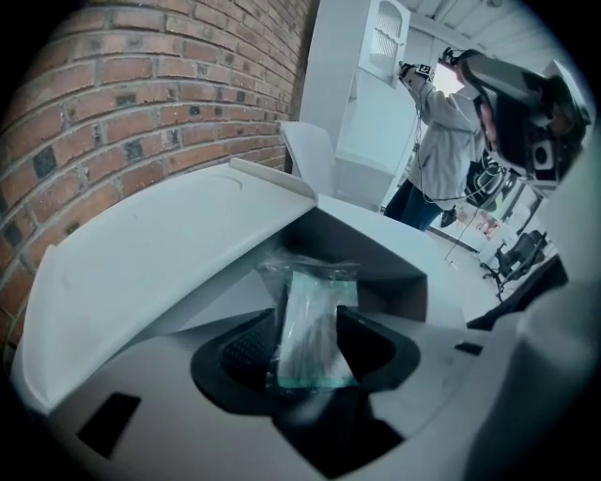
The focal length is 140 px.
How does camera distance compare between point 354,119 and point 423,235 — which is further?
point 354,119

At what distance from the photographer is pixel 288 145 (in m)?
0.31

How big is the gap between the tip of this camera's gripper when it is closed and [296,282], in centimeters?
2.4

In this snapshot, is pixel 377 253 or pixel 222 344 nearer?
pixel 222 344

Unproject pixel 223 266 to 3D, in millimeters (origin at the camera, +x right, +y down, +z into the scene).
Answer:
(-42, 14, 69)

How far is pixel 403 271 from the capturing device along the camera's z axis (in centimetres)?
10.7

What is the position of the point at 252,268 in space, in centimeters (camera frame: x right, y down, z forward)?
(-4.9, 2.7, 13.5)

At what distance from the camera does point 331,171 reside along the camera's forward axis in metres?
0.61

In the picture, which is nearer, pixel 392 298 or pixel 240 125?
pixel 392 298

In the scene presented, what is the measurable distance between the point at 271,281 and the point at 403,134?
81.31 inches

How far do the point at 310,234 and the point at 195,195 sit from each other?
0.379 ft

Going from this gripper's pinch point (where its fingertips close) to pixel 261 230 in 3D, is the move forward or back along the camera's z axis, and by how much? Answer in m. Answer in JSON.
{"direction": "back", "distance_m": 0.022}

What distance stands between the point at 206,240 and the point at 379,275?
0.14 metres

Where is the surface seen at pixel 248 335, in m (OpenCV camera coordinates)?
(-0.027, 0.048, 0.061)

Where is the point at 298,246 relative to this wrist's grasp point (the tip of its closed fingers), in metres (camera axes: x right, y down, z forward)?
(-0.012, -0.047, 0.050)

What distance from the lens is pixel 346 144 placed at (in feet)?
4.16

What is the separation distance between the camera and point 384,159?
1.42 m

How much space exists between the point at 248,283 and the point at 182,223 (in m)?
0.07

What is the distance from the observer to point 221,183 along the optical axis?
0.423ft

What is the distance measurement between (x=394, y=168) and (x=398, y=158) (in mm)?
140

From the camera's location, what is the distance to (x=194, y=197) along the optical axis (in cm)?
10.5

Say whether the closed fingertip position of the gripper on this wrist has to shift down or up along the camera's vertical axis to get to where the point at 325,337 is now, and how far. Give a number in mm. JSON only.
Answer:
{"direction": "down", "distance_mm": 19}

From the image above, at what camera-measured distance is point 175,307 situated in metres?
0.07

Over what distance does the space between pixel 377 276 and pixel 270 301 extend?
10.0 centimetres

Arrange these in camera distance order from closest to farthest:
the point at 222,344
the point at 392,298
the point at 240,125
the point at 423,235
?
1. the point at 222,344
2. the point at 392,298
3. the point at 423,235
4. the point at 240,125

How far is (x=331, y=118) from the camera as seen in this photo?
1.937 feet

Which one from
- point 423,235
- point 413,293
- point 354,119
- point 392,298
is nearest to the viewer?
point 413,293
